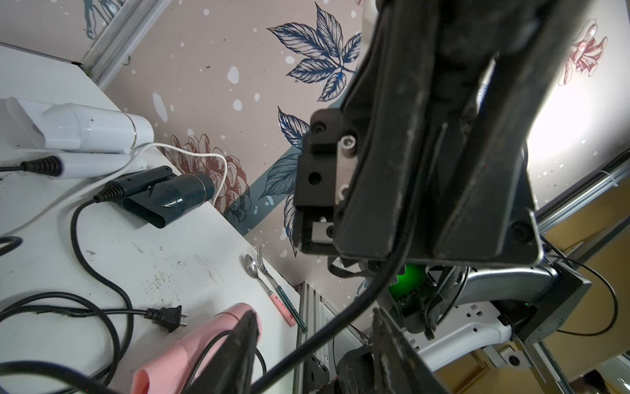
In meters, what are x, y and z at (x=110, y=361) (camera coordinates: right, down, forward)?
(-0.209, 0.162, 0.226)

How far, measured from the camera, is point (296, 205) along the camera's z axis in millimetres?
105

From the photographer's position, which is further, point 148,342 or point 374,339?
point 148,342

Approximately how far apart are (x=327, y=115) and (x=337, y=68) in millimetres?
446

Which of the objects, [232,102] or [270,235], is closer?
[232,102]

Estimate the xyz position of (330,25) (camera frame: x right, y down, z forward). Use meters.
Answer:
(0.037, -0.337, 0.476)

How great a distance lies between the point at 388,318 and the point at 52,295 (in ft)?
1.044

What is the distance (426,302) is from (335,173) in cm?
14.9

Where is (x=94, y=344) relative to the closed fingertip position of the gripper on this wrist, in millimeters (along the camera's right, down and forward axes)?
(-223, 95, 130)

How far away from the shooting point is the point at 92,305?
0.771 ft

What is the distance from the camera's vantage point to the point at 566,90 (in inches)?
19.90

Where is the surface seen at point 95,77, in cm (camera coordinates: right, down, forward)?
(-51.4, -25.2, 51.9)

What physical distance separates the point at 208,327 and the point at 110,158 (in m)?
0.287

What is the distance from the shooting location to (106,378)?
21.3 cm

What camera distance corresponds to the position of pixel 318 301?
0.655 meters

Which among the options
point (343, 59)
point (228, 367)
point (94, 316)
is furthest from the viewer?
point (343, 59)

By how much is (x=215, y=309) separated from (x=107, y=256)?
0.165 metres

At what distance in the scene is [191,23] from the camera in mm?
501

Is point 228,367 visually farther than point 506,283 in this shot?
No

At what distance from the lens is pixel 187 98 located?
1.767 feet

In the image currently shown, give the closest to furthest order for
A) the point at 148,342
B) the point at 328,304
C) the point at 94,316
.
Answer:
the point at 94,316
the point at 148,342
the point at 328,304

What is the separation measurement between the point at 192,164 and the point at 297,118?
0.300 meters

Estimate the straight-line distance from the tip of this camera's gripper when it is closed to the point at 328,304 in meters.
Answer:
0.657

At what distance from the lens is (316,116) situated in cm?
11.1

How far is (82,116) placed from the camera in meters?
0.313

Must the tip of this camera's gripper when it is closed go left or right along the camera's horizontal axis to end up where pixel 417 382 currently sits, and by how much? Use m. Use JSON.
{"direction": "right", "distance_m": 0.028}

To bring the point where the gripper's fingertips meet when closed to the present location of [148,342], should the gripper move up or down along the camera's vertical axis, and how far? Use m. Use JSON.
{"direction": "down", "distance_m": 0.117}
